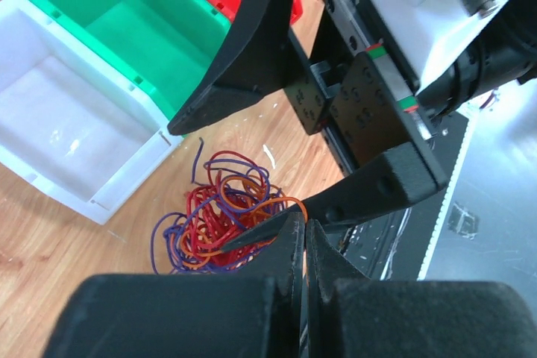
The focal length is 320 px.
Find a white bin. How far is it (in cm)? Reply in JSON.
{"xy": [75, 126], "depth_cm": 34.7}
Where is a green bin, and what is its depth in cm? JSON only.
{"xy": [156, 37], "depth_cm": 39.3}
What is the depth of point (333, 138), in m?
0.200
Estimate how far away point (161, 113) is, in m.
0.322
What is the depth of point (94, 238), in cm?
33.6
